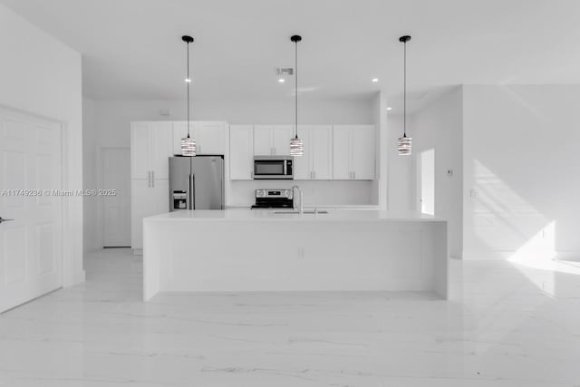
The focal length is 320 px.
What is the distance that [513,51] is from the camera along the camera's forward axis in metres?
3.82

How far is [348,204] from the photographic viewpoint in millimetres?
5957

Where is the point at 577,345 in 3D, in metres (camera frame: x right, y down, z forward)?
(2.08, 1.10, 2.28)

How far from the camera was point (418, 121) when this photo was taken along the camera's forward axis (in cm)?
712

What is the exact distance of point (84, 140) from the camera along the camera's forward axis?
221 inches

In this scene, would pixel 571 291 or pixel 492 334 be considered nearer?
pixel 492 334

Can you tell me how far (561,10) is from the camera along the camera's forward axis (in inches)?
116

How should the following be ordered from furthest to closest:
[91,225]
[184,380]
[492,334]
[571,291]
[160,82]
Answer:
[91,225] > [160,82] > [571,291] > [492,334] > [184,380]

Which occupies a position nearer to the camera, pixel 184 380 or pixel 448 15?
pixel 184 380

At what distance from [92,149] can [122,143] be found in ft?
1.77

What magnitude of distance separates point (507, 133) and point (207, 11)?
4.84 m

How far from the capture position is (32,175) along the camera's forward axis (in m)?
3.33

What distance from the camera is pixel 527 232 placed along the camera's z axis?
5.06m

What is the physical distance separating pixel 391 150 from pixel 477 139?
2.61m

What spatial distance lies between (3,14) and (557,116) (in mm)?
7250

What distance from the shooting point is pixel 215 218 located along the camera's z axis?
318cm

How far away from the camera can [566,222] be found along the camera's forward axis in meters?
5.03

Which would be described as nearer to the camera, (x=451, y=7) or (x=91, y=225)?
(x=451, y=7)

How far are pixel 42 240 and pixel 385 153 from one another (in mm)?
4980

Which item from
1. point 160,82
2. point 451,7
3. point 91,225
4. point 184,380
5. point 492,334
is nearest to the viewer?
point 184,380

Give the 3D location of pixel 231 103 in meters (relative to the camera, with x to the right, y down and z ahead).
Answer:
(-1.11, -1.70, 5.96)

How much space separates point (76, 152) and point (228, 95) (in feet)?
8.71

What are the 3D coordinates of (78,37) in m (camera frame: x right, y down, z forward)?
(-2.33, -1.72, 3.47)
